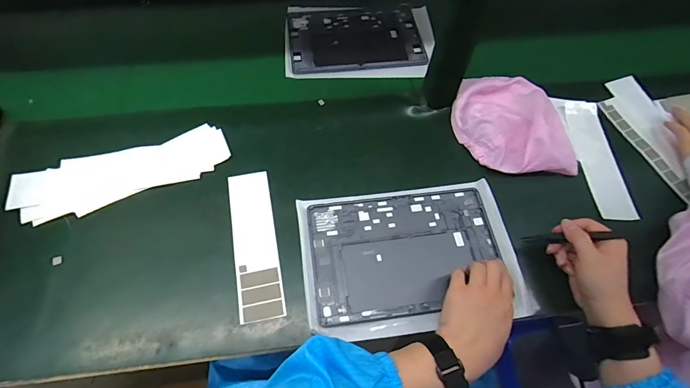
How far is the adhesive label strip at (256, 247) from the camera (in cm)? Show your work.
Endpoints: (243, 174), (264, 321)
Real span ≈ 20.6 cm
Apparent span = √((264 - 243)² + (321 - 174)²) = 148 px
Focal length ≈ 370 px
Depth = focal length · real span / apparent span = 370 · 20.6 / 148 = 51.5 cm
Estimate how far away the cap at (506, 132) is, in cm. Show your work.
Endpoints: (451, 126), (564, 126)
Real span ≈ 18.3 cm
Apparent span = 564 - 451 = 113 px
Depth = focal length · real span / apparent span = 370 · 18.3 / 113 = 59.9 cm
